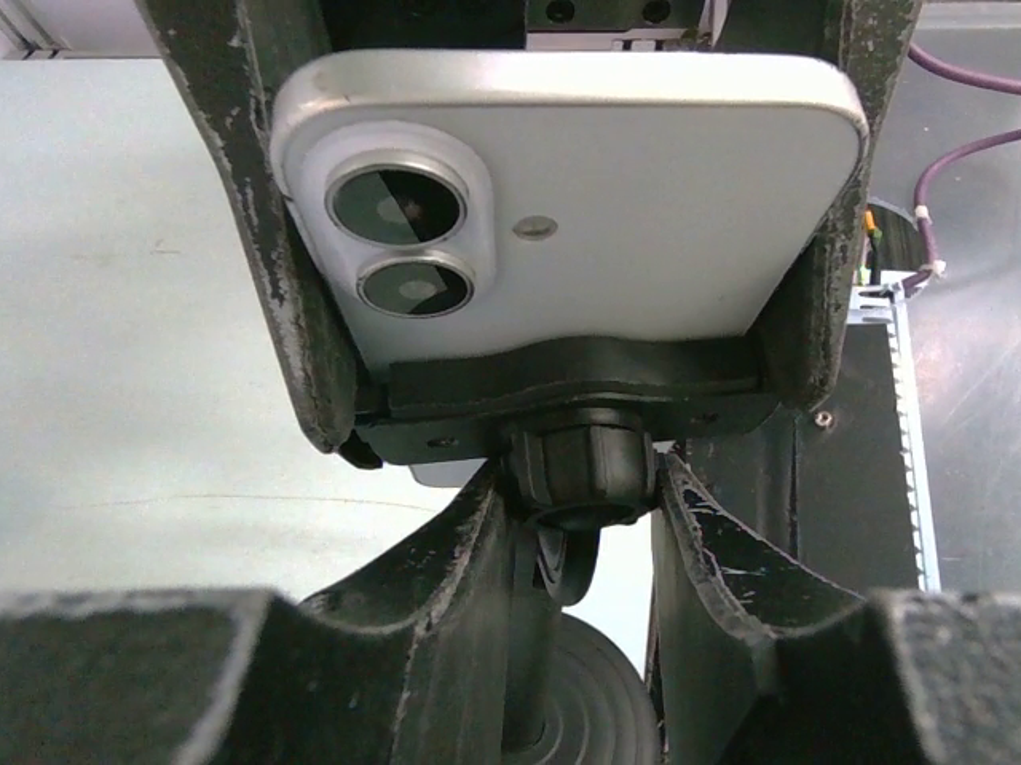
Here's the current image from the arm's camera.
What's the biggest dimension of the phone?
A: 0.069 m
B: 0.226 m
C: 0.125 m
A
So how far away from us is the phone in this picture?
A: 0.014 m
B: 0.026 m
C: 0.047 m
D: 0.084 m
D
